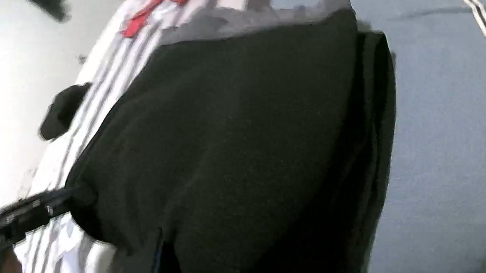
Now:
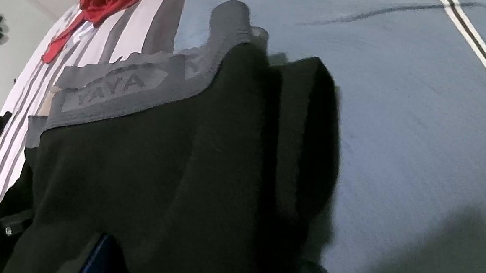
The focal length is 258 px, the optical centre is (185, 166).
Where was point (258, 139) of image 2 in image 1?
[347, 90]
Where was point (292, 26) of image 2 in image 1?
[361, 18]
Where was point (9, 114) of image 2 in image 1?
[89, 84]
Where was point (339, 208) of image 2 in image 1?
[395, 142]
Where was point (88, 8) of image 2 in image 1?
out of view
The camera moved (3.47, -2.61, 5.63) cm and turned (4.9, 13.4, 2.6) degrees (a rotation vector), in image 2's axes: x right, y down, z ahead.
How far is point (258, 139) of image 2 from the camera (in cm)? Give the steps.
In image 1: (347, 90)
Lens distortion: too large to triangulate
Depth ≈ 8.6 cm
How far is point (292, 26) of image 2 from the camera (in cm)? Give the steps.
In image 1: (361, 18)
Lens distortion: too large to triangulate
Depth ≈ 14.6 cm
